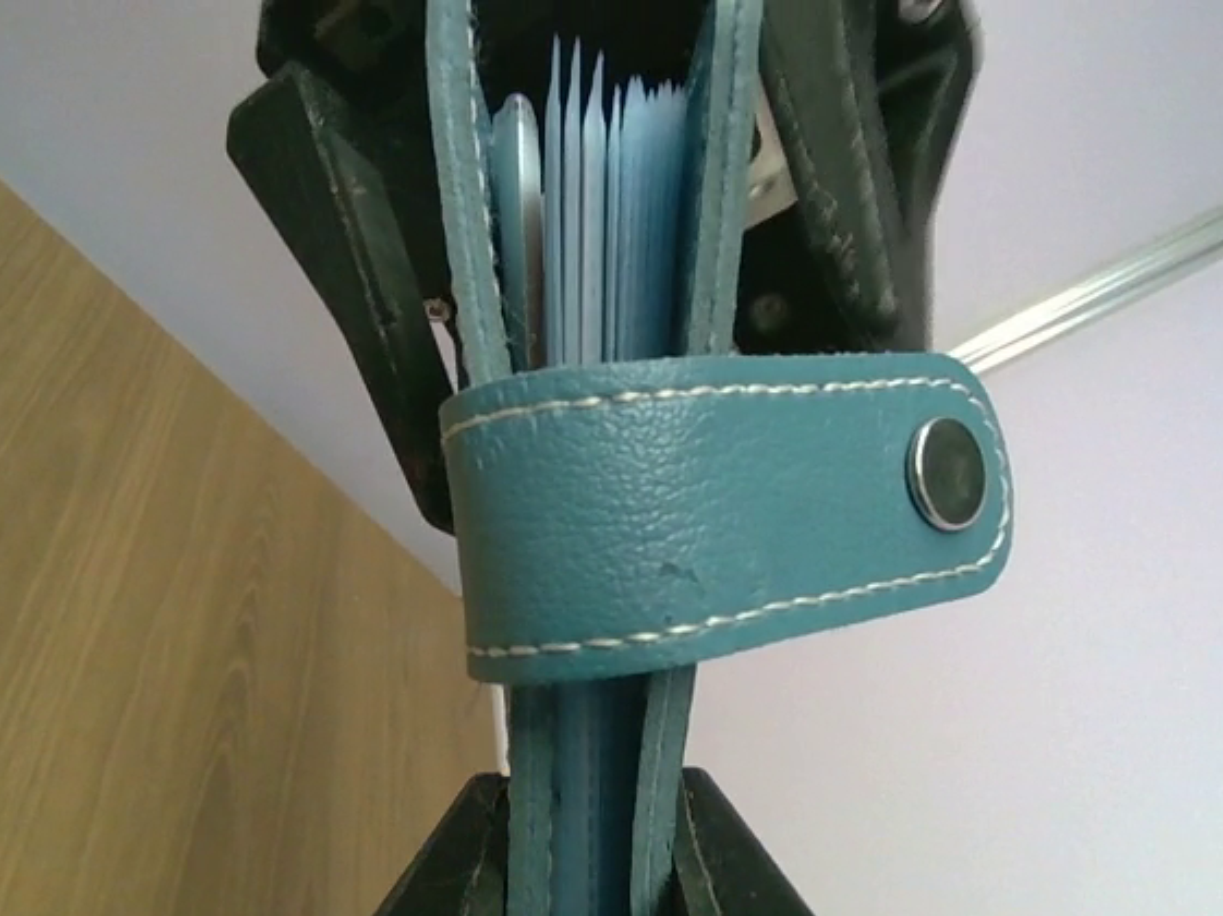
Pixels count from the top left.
true width of the strap @ <659, 513> - 0.9 inches
depth to the strap @ <659, 513> - 2.5 inches
est. length of the strap @ <659, 513> - 1.9 inches
